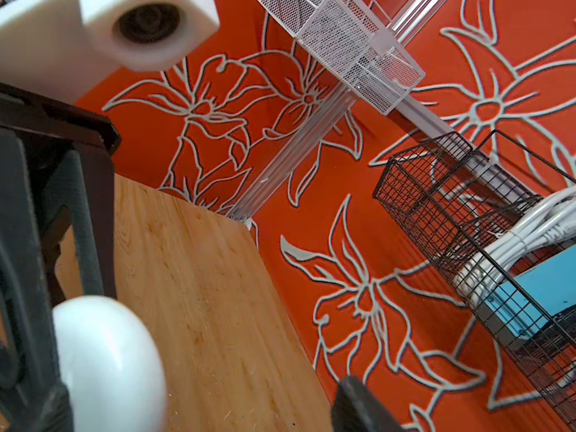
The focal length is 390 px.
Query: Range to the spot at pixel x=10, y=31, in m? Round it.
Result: ~0.10 m.
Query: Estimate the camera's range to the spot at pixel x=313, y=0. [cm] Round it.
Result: ~51 cm.
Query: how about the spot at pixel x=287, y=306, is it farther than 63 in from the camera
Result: No.
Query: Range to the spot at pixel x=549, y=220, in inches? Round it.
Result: ~20 in.
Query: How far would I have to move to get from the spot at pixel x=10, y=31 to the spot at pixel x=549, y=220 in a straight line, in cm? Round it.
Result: ~54 cm.
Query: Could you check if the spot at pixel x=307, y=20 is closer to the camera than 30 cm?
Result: No.
